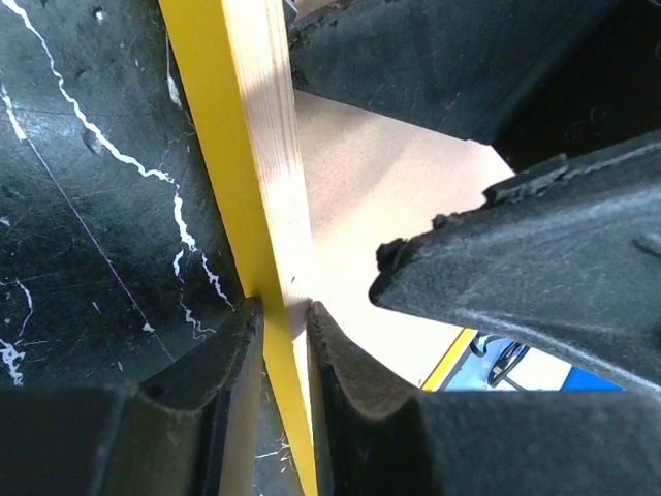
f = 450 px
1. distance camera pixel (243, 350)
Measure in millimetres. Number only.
96
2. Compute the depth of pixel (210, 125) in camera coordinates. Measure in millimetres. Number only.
99
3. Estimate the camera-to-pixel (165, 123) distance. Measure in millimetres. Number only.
98
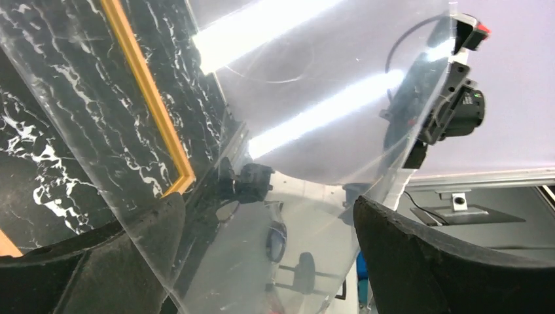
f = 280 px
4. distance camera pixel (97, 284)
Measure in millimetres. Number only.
73
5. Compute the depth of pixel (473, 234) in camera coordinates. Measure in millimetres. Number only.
2914
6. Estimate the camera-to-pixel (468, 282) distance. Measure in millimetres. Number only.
60
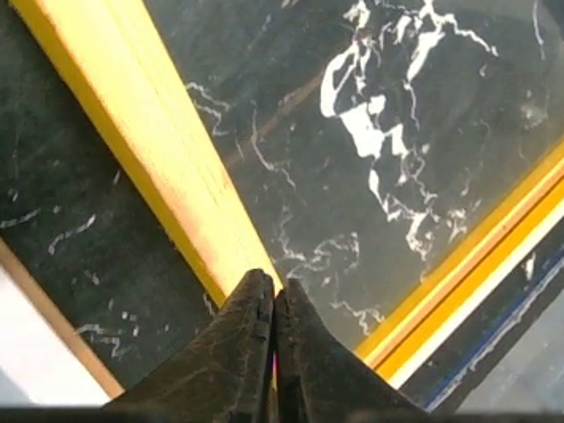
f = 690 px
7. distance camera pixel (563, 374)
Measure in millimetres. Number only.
668
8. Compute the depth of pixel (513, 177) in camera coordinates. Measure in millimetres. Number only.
323
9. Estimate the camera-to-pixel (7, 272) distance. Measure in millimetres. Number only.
150
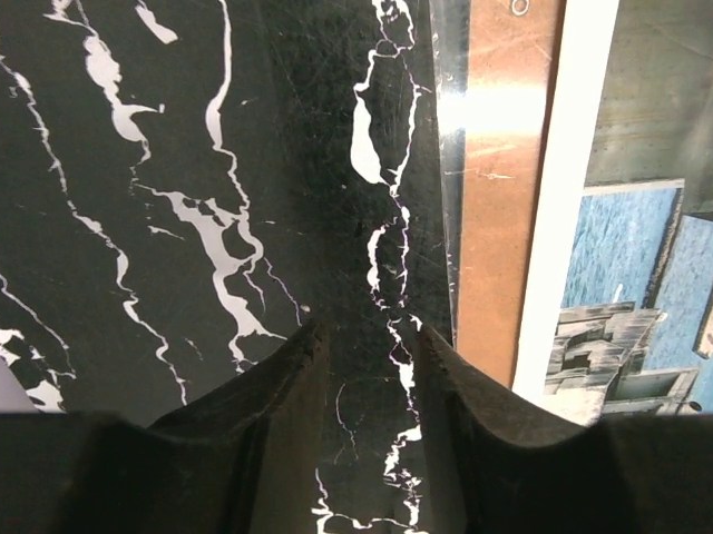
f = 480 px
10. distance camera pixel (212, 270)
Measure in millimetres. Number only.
171
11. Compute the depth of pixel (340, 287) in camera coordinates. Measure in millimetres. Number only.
175
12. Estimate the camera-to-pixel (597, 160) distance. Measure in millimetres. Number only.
145
